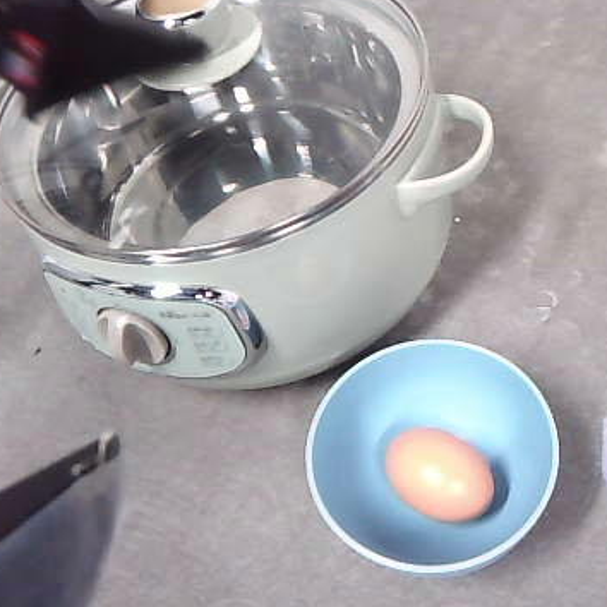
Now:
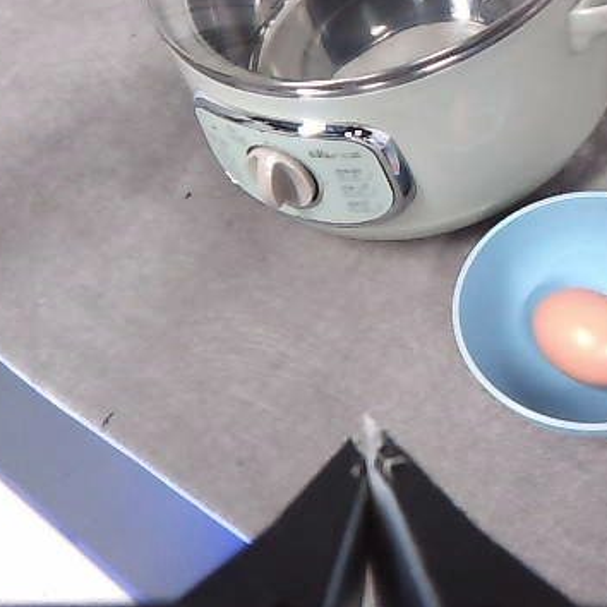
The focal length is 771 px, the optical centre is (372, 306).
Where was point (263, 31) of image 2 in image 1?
[113, 197]
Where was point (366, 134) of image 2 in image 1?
[215, 295]
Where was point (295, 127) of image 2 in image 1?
[146, 290]
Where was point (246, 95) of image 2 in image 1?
[94, 261]
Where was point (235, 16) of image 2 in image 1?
[84, 180]
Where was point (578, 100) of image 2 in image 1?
[412, 256]
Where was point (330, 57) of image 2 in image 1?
[183, 213]
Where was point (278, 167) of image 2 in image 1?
[129, 327]
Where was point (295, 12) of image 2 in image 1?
[146, 176]
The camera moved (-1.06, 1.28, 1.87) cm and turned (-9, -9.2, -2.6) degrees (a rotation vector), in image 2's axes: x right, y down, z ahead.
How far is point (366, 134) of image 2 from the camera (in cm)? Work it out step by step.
Match in image 1: (215, 295)
Lens distortion: small
Corrected for the turn = (215, 295) rotated by (9, 9.2, 2.6) degrees = (343, 169)
Disparity in y = 169 - 134 = 35 px
Pixels from centre = 169 - 306 = -137 px
Depth = (focal length · move down - pixels from centre · move ahead) / disparity = (771 · 1.28 - (-137) · 1.87) / 35 = (986.88 - (-256.19)) / 35 = 1243.07 / 35 = 35.5 cm
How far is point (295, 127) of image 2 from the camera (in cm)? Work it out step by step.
Match in image 1: (146, 290)
Lens distortion: small
Corrected for the turn = (146, 290) rotated by (9, 9.2, 2.6) degrees = (277, 162)
Disparity in y = 162 - 127 = 35 px
Pixels from centre = 162 - 306 = -144 px
Depth = (focal length · move down - pixels from centre · move ahead) / disparity = (771 · 1.28 - (-144) · 1.87) / 35 = (986.88 - (-269.28)) / 35 = 1256.16 / 35 = 35.9 cm
